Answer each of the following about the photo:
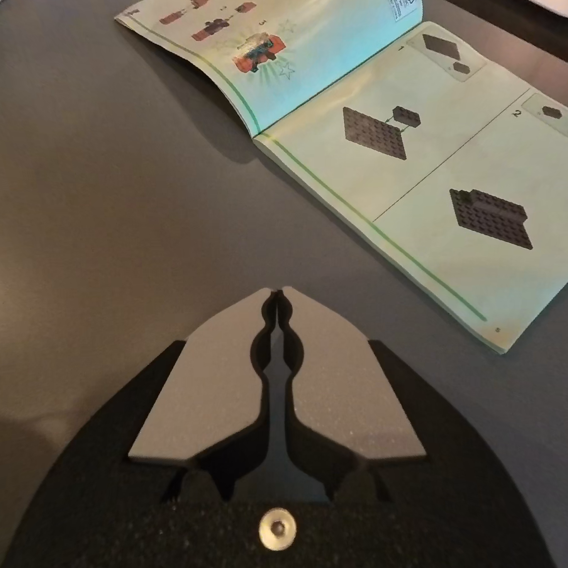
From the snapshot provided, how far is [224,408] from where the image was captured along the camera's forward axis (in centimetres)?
7.1

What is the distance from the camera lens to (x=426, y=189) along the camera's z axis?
0.203 metres

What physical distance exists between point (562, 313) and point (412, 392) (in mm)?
150

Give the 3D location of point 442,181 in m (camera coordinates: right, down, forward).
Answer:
(0.099, -0.062, 0.205)

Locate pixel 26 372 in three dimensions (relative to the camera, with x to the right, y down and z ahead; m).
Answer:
(-0.136, 0.048, 0.158)

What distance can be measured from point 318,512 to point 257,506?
0.034 feet

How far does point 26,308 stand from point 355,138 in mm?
228

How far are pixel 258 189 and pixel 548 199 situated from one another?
0.586ft

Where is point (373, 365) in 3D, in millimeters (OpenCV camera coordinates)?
(25, 24, 86)

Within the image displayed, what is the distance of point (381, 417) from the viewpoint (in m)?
0.070

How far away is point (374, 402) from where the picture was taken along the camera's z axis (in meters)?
0.074

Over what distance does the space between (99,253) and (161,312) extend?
57 millimetres

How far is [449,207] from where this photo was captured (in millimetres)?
197

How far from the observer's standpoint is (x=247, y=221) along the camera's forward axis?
197 millimetres

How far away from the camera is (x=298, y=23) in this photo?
232 millimetres

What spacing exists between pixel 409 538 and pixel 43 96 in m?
0.335

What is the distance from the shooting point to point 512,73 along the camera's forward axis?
0.244 meters

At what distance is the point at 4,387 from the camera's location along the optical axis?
15.4cm
